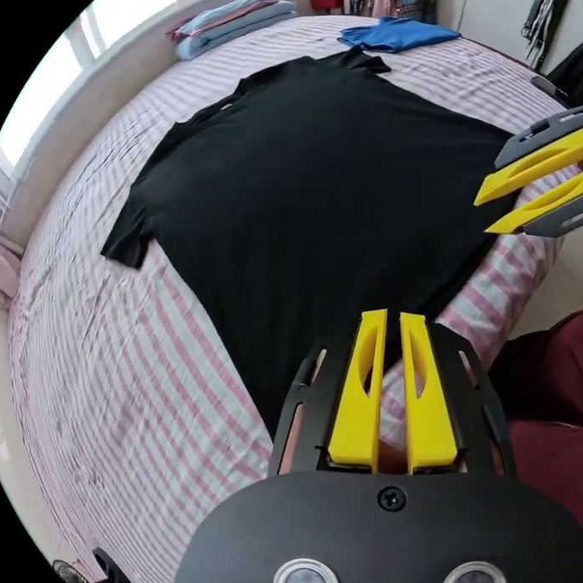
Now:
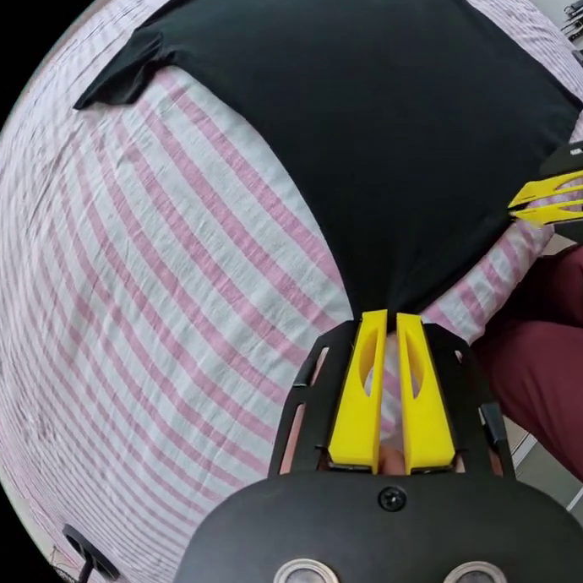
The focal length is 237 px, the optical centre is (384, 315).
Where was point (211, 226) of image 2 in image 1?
[189, 380]
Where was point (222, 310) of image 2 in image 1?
[200, 434]
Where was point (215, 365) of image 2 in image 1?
[199, 466]
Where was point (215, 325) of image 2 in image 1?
[197, 442]
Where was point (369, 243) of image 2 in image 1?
[276, 397]
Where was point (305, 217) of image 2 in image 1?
[237, 377]
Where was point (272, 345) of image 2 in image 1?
[228, 460]
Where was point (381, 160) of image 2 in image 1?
[280, 325]
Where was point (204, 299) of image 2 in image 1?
[190, 425]
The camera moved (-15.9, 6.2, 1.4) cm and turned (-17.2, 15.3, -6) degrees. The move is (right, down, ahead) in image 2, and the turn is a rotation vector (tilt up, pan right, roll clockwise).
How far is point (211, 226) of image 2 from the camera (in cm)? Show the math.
Match in image 1: (189, 380)
Lens distortion: too large to triangulate
Estimated depth ≈ 15.1 cm
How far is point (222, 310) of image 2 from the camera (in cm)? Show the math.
Match in image 1: (200, 434)
Lens distortion: too large to triangulate
Estimated depth ≈ 16.0 cm
